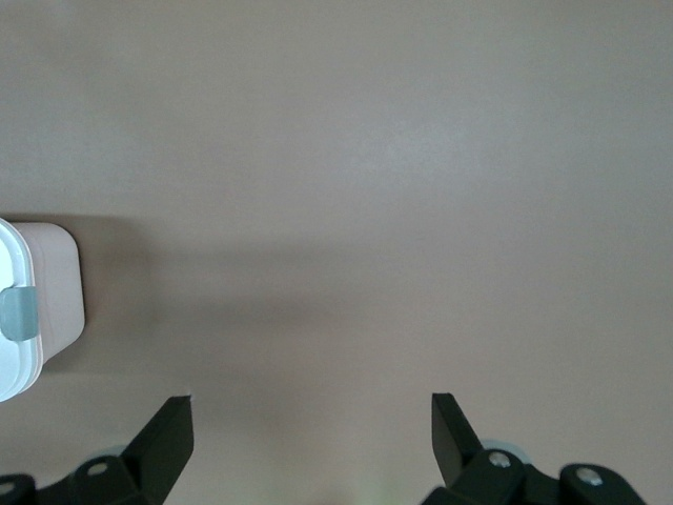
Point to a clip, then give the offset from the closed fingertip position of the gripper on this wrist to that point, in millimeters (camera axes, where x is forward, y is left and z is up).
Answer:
(16,314), offset (318, 375, -12)

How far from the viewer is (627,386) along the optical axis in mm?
637

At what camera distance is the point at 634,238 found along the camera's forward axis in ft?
1.972

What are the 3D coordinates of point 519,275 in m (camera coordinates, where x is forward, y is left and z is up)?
(0.615, -0.274, -0.032)

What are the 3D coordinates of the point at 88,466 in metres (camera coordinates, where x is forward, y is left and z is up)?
(0.105, 0.065, -0.055)

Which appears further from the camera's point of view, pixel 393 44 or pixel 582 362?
pixel 582 362

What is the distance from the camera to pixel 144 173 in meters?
0.608

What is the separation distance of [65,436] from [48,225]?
361mm

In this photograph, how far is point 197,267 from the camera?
2.059ft

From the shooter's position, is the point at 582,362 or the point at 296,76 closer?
the point at 296,76

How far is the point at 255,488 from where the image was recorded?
68.4 cm

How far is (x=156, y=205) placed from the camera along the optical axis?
24.19 inches

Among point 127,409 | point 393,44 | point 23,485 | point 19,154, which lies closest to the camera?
point 23,485

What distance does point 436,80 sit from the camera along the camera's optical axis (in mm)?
575

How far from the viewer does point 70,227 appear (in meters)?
0.622

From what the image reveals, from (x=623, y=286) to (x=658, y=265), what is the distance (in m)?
0.059

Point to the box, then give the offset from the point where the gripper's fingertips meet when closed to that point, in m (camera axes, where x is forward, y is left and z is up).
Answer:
(46,285), offset (0.367, 0.374, 0.018)

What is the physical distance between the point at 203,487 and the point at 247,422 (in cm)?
14.6

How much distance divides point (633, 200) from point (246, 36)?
610 mm
